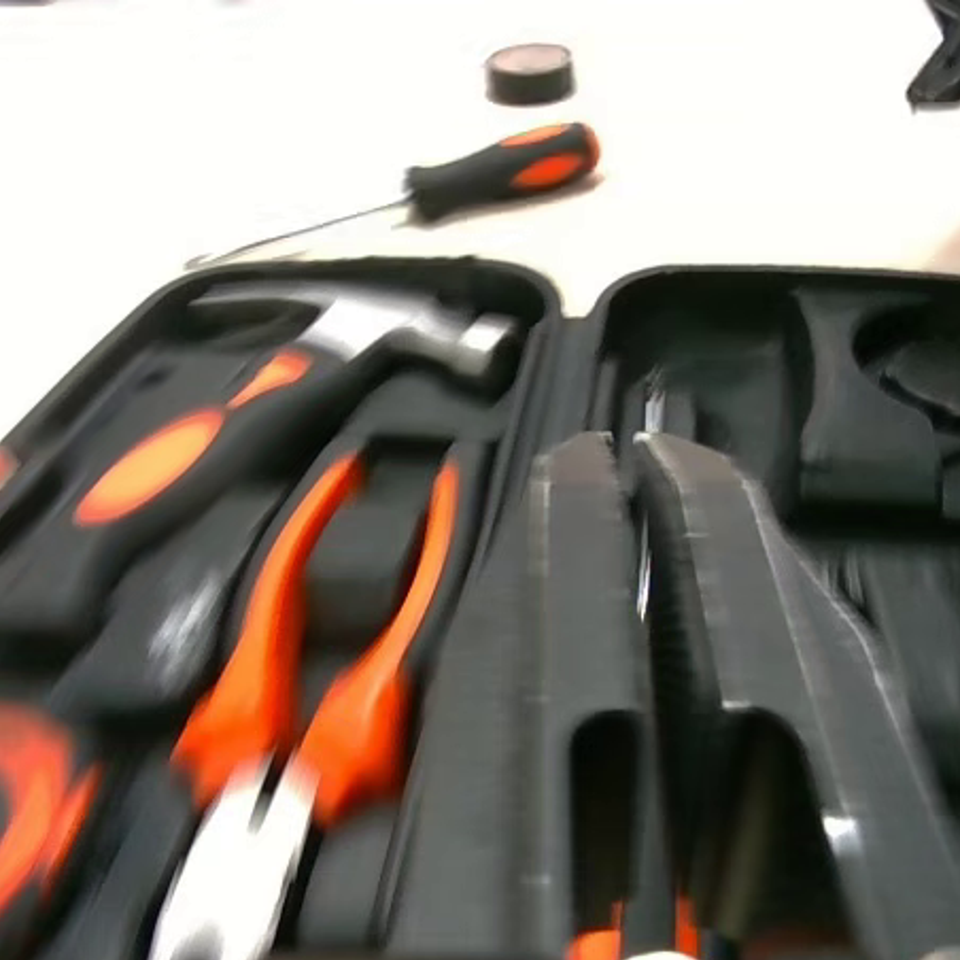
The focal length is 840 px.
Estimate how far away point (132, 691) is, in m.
0.163
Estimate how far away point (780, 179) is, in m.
0.363
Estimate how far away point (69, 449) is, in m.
0.215
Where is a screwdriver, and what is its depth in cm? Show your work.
Position in the image: (549, 158)
Endpoints: (192, 265), (597, 143)
Size in the image = √((597 − 192)² + (265 − 143)²) = 423 px
Actual size ≈ 17.0 cm
Depth = focal length × actual size / size in the image = 840 × 17.0 / 423 = 33.8 cm
